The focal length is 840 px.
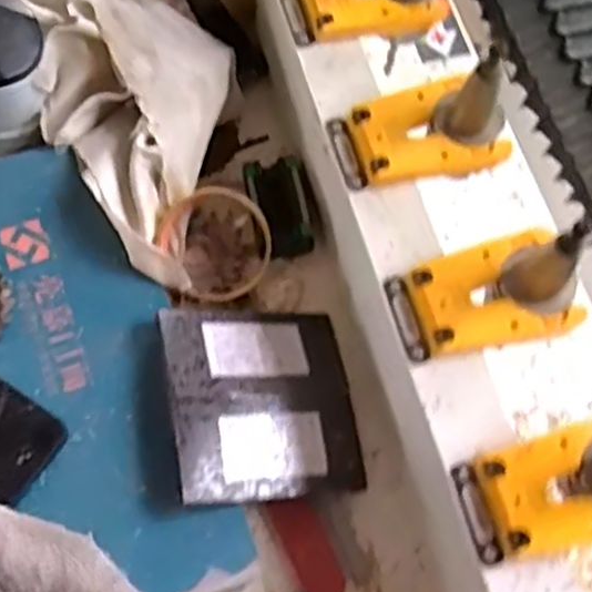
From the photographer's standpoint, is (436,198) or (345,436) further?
(436,198)

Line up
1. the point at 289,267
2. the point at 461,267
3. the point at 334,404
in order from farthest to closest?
the point at 289,267, the point at 334,404, the point at 461,267

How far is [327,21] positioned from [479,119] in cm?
13.6

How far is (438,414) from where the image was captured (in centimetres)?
51.1

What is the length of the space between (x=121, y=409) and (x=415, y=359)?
0.198 meters

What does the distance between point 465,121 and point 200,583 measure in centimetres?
34.8

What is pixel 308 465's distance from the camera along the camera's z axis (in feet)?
1.855

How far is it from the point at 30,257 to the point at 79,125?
4.40 inches

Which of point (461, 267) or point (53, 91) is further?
point (53, 91)

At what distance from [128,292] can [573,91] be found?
1.971 feet

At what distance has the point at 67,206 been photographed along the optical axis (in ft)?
2.015

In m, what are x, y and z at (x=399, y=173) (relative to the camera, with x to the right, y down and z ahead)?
(0.070, -0.082, 0.568)

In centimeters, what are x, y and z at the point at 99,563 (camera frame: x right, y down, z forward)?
(-6.5, 8.9, 27.7)

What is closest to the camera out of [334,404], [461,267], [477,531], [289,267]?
[477,531]

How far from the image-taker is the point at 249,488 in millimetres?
542

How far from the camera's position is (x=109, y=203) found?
59.8cm

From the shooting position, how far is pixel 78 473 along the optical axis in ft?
1.797

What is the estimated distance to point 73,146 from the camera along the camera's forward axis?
2.075ft

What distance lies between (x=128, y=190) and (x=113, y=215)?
0.023 m

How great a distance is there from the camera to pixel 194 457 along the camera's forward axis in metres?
0.535

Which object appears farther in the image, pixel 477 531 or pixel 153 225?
pixel 153 225

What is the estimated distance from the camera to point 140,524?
53.7 cm

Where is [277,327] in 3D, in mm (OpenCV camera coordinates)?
(-13, 23, 611)
